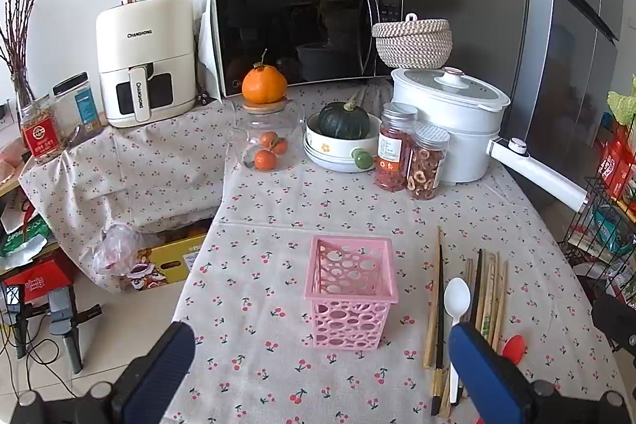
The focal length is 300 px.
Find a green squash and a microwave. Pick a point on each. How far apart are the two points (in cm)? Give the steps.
Green squash: pixel (340, 119), depth ≈ 51.1 cm
Microwave: pixel (310, 26), depth ≈ 53.0 cm
Gap in the image plane ≈ 24.6 cm
Depth gap = 53.0 - 51.1 = 1.9 cm
Straight-line distance = √(gap in the image plane² + depth gap²) = √(24.6² + 1.9²) = 24.7 cm
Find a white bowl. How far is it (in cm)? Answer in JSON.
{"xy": [329, 146], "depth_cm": 50.7}
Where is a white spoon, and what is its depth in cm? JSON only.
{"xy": [457, 293], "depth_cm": 33.9}
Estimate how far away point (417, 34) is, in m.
0.45
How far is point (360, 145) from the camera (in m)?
0.49
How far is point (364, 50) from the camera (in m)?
0.62
